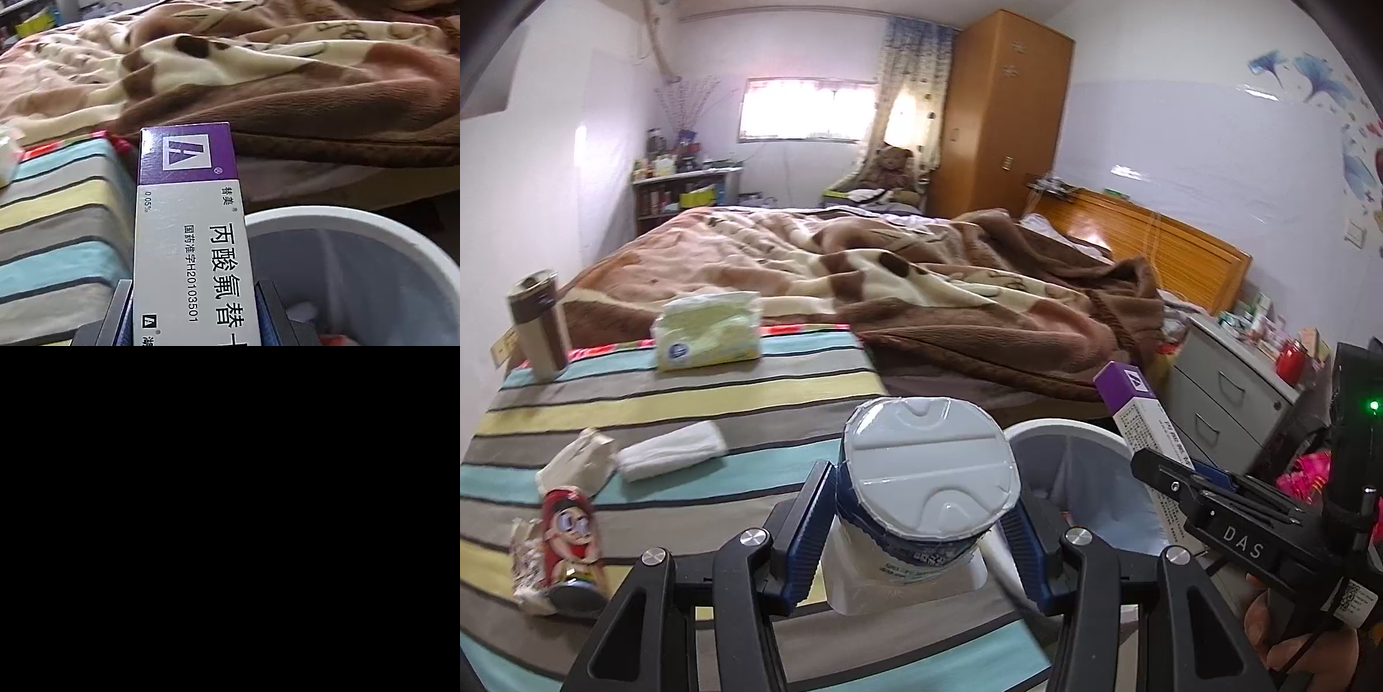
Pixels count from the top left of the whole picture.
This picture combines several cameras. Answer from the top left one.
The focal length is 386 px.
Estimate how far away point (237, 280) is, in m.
0.107
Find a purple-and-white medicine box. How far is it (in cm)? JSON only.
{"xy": [197, 302], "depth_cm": 10.3}
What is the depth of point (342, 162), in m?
0.519
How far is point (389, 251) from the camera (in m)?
0.257
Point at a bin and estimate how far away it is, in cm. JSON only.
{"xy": [459, 283], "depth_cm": 19.9}
